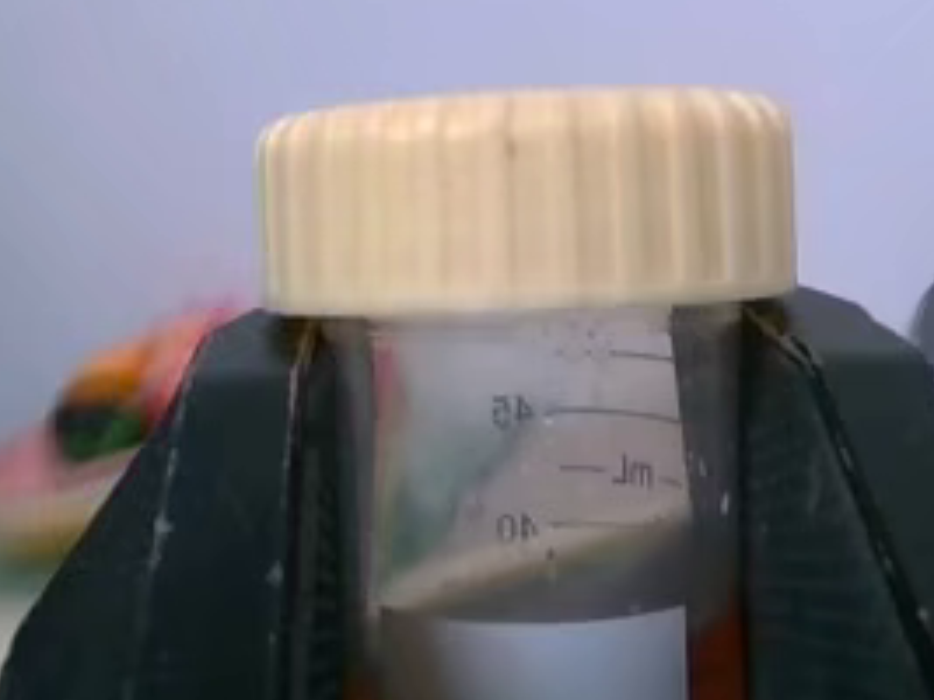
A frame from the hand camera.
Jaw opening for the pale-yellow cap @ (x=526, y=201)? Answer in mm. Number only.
12
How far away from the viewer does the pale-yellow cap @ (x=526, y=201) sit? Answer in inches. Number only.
3.0
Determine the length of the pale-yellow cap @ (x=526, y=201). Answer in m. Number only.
0.033
